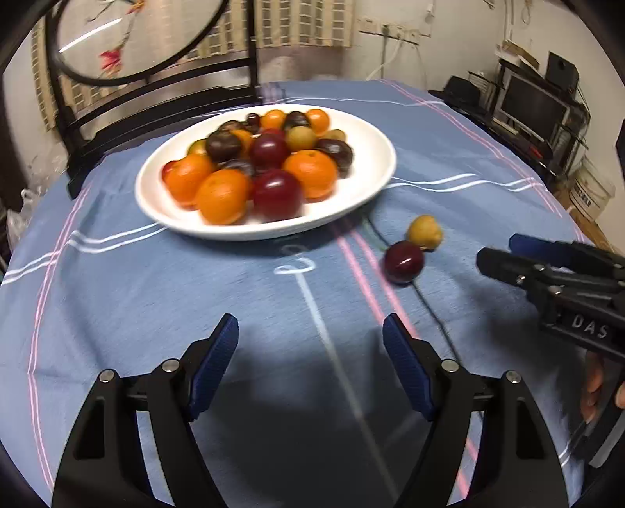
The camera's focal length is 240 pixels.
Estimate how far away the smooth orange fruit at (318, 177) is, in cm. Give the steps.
Real size: about 4.1 cm
Endpoints: (298, 151), (330, 193)
Apparent size = sqrt((330 - 298)^2 + (193 - 151)^2) = 53 px
Distance from the camera = focal length * real size / apparent size = 240 * 4.1 / 53 = 18.6 cm
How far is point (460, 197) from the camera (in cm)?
21.6
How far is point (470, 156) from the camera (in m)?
0.28
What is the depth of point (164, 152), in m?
0.22
